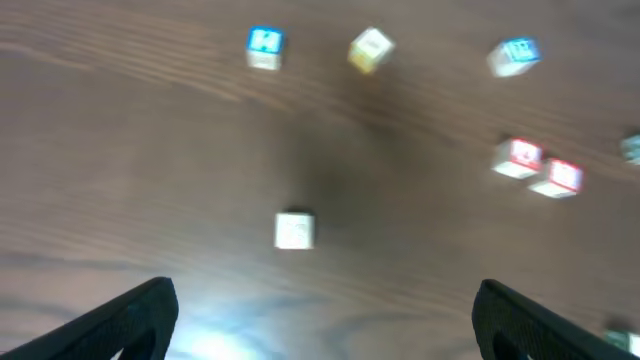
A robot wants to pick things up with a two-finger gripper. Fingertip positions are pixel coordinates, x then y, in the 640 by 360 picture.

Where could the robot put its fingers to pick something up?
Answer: [[505, 138], [516, 183]]

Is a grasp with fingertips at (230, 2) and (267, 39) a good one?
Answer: No

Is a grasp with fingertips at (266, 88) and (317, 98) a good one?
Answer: No

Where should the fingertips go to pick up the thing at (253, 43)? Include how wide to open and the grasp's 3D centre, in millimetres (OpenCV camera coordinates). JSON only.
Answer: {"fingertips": [[241, 51], [291, 59]], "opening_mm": 55, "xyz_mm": [-60, -137, 354]}

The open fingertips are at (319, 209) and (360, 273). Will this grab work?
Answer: No

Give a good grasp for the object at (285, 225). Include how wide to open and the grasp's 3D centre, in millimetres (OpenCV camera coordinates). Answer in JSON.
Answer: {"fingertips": [[267, 231], [319, 232]], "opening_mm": 50, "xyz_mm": [-27, 50, 314]}

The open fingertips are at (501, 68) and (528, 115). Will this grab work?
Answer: No

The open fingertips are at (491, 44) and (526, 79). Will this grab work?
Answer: Yes

